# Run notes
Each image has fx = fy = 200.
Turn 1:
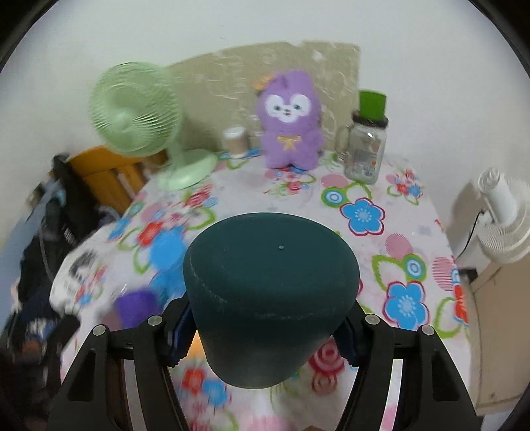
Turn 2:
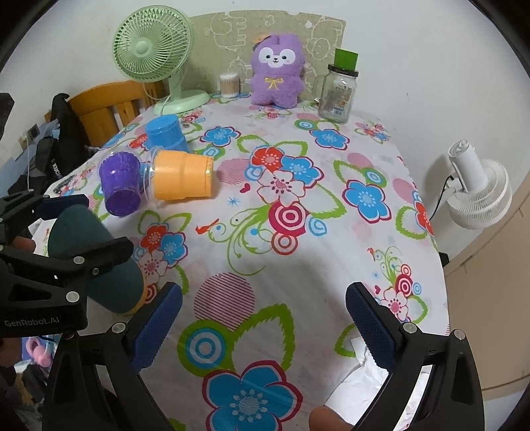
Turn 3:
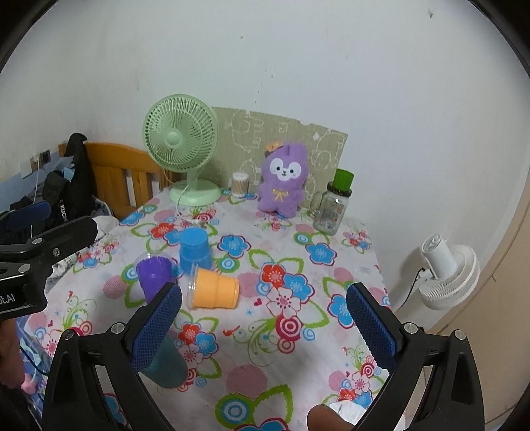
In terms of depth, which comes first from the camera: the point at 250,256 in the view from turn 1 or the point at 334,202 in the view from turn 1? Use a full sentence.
In the comparison between the point at 250,256 in the view from turn 1 and the point at 334,202 in the view from turn 1, the closer to the camera is the point at 250,256 in the view from turn 1.
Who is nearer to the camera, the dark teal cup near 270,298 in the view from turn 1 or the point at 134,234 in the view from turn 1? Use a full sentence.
From the camera's viewpoint, the closer of the dark teal cup near 270,298 in the view from turn 1 and the point at 134,234 in the view from turn 1 is the dark teal cup near 270,298 in the view from turn 1.
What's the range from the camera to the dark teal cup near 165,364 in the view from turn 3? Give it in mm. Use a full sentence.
The distance from the camera to the dark teal cup near 165,364 in the view from turn 3 is 165 mm.
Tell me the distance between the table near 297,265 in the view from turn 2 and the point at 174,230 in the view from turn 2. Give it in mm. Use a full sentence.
Measured point to point, the table near 297,265 in the view from turn 2 and the point at 174,230 in the view from turn 2 are 146 mm apart.
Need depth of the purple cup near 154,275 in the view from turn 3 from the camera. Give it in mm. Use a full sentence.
In camera coordinates, the purple cup near 154,275 in the view from turn 3 has a depth of 285 mm.
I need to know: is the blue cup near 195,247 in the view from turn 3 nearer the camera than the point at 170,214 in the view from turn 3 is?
Yes
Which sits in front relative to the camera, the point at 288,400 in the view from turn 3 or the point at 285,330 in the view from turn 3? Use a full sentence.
Of the two, the point at 288,400 in the view from turn 3 and the point at 285,330 in the view from turn 3, the one nearest the camera is the point at 288,400 in the view from turn 3.
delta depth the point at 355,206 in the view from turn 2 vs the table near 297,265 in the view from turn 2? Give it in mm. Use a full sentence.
Seen from the camera, the point at 355,206 in the view from turn 2 lies further off than the table near 297,265 in the view from turn 2 by about 52 mm.
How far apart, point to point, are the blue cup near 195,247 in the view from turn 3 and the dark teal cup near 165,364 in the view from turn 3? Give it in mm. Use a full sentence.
A string stretched from the blue cup near 195,247 in the view from turn 3 to the dark teal cup near 165,364 in the view from turn 3 would measure 206 mm.
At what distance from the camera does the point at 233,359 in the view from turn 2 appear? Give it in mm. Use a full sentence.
The distance between the lens and the point at 233,359 in the view from turn 2 is 149 mm.
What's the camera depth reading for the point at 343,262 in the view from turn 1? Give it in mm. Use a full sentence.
From where the picture was taken, the point at 343,262 in the view from turn 1 is about 82 mm away.
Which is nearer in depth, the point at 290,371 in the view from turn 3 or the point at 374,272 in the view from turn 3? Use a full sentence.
Of the point at 290,371 in the view from turn 3 and the point at 374,272 in the view from turn 3, the lower depth value goes to the point at 290,371 in the view from turn 3.
